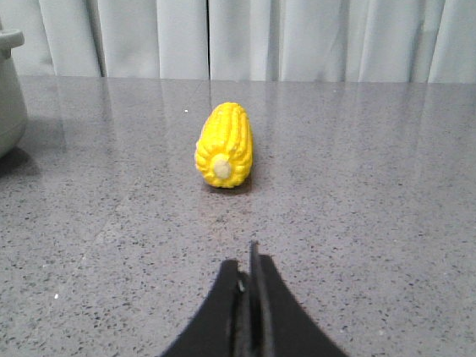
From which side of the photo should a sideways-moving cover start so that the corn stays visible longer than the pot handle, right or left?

left

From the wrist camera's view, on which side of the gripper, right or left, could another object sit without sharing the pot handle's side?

right

